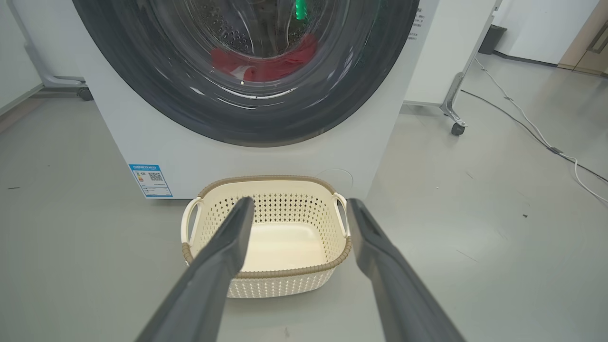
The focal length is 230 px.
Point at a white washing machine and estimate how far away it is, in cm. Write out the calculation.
Pixel: (245, 88)
Opposite edges: (94, 99), (402, 99)
Size in the image = 402 − 94 = 308 px
Actual size ≈ 56.9 cm
Depth = focal length × actual size / size in the image = 230 × 56.9 / 308 = 42.5 cm
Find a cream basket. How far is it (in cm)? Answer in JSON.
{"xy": [300, 245], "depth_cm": 55.7}
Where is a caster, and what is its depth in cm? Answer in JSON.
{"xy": [457, 128], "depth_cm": 104.9}
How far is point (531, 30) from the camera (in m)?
2.289
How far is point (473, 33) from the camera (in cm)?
89.8
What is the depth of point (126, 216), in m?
0.568
